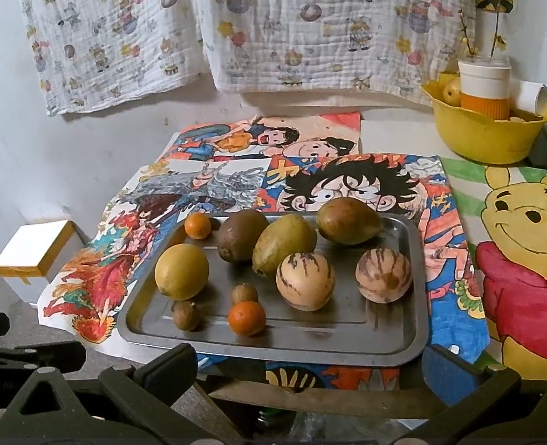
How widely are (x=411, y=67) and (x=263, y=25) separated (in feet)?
0.871

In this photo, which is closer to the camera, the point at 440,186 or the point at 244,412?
the point at 440,186

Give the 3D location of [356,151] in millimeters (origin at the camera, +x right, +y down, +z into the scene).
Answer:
(132, -117, 546)

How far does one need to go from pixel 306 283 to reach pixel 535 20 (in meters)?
0.609

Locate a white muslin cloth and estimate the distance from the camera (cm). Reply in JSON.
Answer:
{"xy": [259, 21], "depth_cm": 54.0}

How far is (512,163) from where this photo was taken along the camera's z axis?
17.13 inches

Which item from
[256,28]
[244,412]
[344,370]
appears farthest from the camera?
[244,412]

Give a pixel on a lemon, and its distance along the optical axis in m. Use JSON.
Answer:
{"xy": [181, 272], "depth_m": 0.337}

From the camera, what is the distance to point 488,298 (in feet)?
0.930

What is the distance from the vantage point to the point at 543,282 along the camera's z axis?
0.935ft

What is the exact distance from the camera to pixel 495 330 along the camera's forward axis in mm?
257

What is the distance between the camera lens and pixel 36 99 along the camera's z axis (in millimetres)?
786

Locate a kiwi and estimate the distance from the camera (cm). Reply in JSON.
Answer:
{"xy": [243, 236], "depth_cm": 36.7}

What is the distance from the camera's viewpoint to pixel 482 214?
38.2cm

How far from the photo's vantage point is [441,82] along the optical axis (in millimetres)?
523

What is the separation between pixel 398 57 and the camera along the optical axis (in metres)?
0.528

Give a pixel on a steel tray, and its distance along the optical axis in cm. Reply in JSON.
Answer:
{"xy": [352, 338], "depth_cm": 28.5}

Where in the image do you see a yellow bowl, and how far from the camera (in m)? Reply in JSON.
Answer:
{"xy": [483, 138], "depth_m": 0.419}

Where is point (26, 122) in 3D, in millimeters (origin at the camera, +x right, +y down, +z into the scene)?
(-767, -331, 850)

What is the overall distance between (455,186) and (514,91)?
0.659 feet

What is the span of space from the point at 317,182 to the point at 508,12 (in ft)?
1.526

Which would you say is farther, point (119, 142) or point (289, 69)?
point (119, 142)
